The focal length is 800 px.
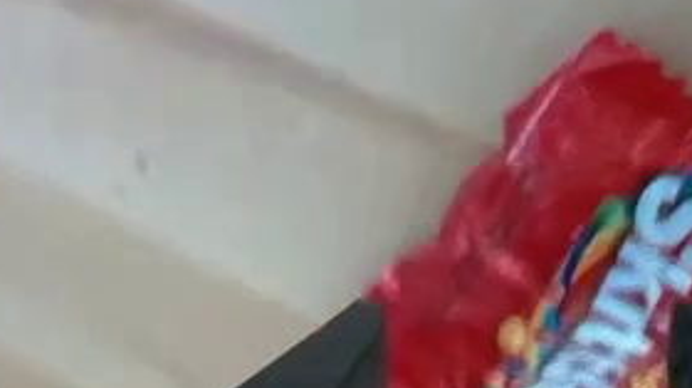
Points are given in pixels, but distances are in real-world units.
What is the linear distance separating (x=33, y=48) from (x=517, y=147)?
0.099m

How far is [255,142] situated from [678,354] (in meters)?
0.085

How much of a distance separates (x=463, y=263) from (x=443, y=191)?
1.3 centimetres

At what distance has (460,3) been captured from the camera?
0.422ft

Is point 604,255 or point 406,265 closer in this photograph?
point 604,255

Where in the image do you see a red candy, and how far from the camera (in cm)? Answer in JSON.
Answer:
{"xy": [641, 352], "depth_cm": 12.1}

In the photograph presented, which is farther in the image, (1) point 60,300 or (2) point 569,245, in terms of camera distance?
(1) point 60,300

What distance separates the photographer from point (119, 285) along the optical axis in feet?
0.575

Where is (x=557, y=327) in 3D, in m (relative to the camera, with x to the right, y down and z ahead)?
(0.034, 0.022, 0.126)

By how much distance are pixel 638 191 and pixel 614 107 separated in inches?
0.52

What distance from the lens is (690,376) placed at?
0.307ft

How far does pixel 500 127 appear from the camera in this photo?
13.1cm

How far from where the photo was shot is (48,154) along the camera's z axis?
0.572ft

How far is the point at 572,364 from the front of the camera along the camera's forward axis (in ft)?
0.415

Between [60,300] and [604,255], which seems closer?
[604,255]

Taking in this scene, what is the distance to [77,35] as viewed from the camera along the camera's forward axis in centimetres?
16.3

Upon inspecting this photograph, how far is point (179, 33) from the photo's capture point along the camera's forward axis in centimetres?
15.3

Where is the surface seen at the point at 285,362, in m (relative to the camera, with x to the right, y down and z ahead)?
(-0.006, 0.018, 0.087)
